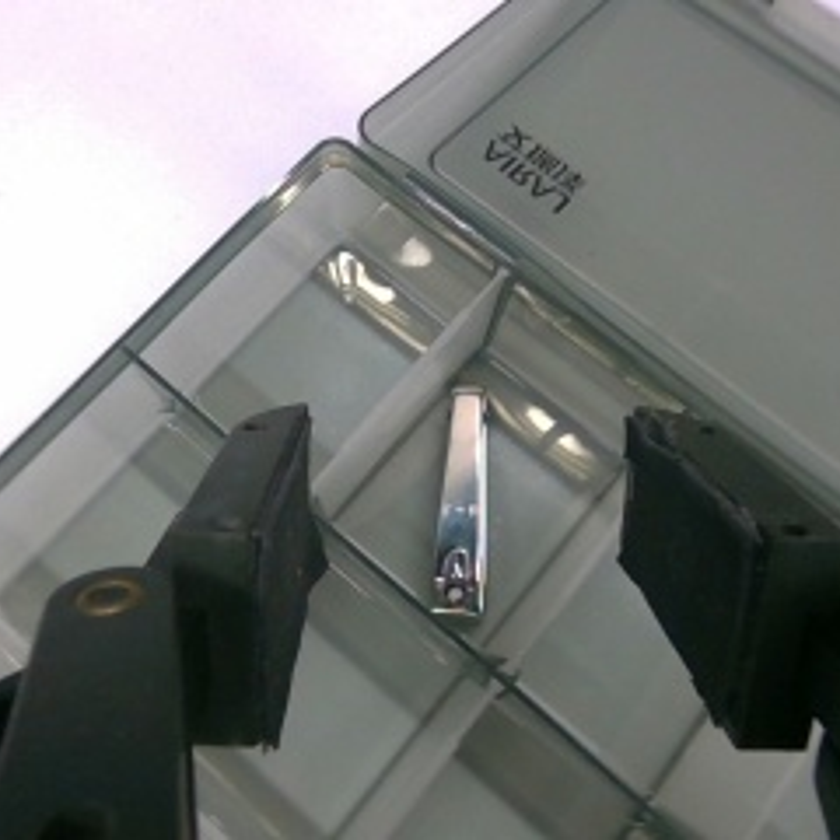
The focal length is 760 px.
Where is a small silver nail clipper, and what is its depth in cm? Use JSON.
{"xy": [460, 554], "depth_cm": 17.7}
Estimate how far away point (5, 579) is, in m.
0.176
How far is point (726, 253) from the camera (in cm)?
20.0
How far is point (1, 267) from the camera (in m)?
0.197
